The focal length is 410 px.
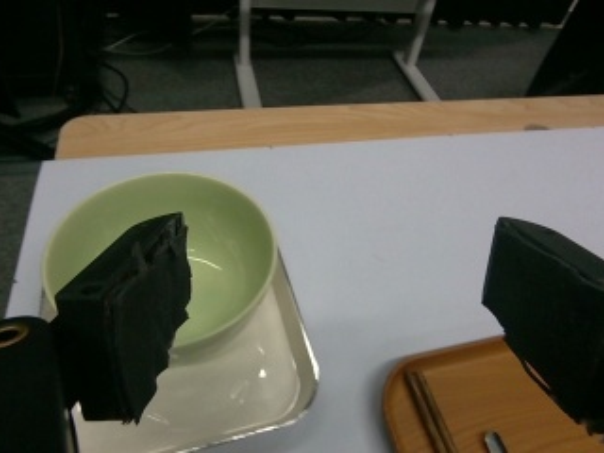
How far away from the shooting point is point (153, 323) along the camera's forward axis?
0.08m

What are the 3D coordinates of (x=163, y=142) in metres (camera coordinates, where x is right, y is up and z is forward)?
(-0.139, 0.084, 0.411)

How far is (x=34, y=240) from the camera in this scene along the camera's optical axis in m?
0.29

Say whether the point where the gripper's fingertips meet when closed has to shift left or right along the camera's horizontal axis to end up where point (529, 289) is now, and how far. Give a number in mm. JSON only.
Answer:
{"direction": "right", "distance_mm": 37}

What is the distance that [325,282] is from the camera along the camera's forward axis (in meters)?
0.30

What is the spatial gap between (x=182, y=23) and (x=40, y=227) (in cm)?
139.1

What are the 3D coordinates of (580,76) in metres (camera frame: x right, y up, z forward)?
(0.944, 0.509, 1.382)

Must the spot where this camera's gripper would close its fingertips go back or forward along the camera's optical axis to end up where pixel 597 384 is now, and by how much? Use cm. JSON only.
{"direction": "back", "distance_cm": 4.5}

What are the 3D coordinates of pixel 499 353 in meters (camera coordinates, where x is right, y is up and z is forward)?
(0.130, -0.084, 0.270)

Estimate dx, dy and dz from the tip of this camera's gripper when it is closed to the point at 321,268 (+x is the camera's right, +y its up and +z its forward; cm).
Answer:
(0.6, -2.4, 19.1)

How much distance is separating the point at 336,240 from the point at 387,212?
0.06 meters

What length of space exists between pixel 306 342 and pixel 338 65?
1.75 meters

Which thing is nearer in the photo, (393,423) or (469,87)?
(393,423)

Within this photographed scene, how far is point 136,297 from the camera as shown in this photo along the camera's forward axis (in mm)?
70

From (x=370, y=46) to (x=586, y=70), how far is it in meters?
0.93

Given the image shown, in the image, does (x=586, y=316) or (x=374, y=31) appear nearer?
(x=586, y=316)

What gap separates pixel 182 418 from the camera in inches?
8.81

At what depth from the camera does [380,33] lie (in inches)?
81.47

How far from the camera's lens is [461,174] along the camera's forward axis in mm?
400

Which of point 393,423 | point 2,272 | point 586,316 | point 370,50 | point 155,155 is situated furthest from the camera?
point 370,50

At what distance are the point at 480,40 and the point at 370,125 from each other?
210.3 cm

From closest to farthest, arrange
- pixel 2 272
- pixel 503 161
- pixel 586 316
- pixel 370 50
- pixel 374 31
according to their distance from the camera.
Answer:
pixel 586 316, pixel 503 161, pixel 2 272, pixel 370 50, pixel 374 31

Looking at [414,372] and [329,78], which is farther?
[329,78]

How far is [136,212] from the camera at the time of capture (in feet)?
0.85

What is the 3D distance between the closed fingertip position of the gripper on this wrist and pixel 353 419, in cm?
16.1

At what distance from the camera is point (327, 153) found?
398mm

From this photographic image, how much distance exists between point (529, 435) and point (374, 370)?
9.5cm
